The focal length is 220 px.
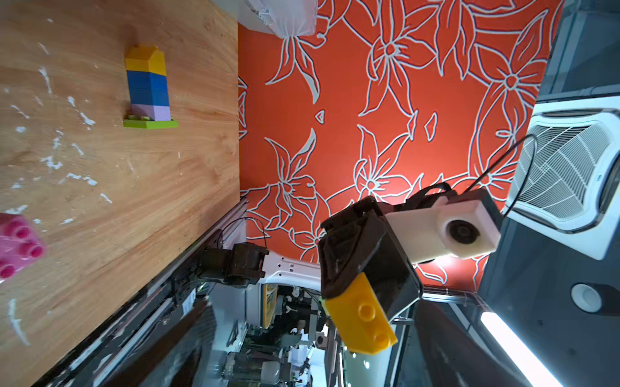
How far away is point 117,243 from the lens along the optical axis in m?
0.29

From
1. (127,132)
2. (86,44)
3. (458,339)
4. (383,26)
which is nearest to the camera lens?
(458,339)

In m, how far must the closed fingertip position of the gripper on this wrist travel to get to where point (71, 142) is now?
0.30

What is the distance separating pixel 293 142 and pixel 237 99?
0.697ft

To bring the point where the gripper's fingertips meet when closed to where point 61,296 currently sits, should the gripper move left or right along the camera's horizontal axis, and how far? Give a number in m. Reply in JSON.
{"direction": "left", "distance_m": 0.269}

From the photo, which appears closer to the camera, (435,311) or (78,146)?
(435,311)

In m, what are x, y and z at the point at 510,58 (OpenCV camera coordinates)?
(0.607, -0.373, 0.667)

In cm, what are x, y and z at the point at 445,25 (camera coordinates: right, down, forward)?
(40.2, -46.0, 65.7)

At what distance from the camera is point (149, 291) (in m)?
0.36

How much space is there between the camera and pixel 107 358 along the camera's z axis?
291mm

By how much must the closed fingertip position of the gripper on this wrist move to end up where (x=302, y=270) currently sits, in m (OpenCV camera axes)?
(-0.028, 0.143, 0.444)

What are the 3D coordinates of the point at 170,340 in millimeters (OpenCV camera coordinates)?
(-48, 48, 72)

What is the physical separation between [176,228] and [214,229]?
16.0cm

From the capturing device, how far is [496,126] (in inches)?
28.18

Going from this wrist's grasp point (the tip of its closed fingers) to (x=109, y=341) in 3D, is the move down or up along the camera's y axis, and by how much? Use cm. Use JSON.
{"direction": "down", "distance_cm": 14.6}

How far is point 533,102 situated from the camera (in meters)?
0.69

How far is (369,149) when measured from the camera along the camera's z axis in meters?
0.75

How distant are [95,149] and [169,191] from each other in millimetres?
139

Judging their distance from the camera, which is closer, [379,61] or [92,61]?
[92,61]

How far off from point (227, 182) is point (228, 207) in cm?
7.2

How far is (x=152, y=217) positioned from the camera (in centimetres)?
35.0

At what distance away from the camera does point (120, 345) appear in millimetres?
311

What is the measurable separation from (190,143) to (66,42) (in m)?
0.23

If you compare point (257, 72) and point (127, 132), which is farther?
point (257, 72)

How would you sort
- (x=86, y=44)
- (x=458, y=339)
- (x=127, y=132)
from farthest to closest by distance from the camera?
(x=127, y=132), (x=86, y=44), (x=458, y=339)

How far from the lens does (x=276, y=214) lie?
0.81 meters

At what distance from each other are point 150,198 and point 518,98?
1.02 meters
